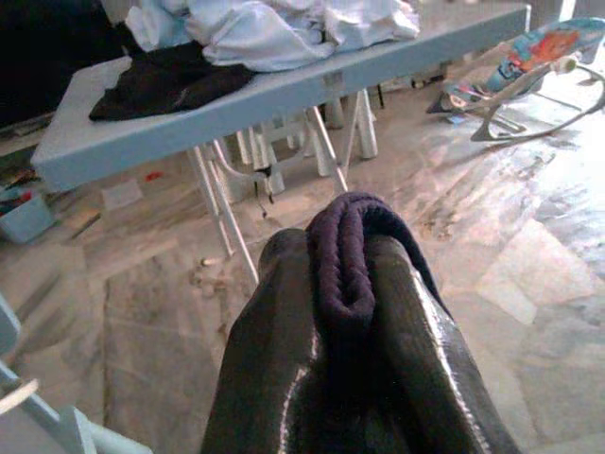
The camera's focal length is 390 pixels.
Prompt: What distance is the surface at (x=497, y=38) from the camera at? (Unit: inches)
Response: 23.8 inches

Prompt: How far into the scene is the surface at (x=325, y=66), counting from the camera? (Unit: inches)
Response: 20.4 inches

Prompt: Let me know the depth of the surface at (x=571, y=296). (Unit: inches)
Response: 39.3 inches

